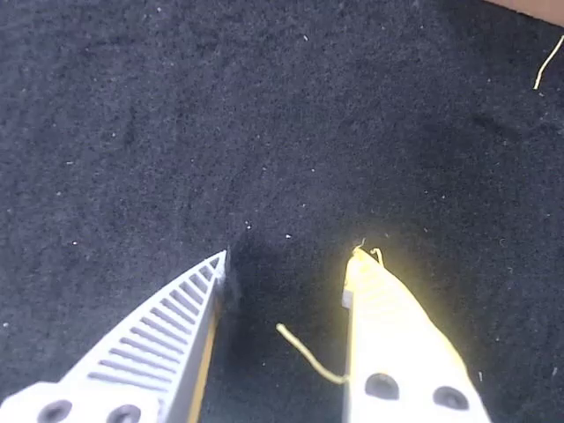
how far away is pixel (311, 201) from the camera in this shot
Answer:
About 13.5 centimetres.
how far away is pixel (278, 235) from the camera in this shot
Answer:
About 13.3 centimetres.
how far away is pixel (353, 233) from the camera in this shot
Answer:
About 13.5 centimetres.
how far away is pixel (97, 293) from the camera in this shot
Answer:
About 12.6 centimetres.
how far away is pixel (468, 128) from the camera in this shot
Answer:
About 14.4 centimetres.
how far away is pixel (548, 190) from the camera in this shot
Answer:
About 14.5 centimetres.
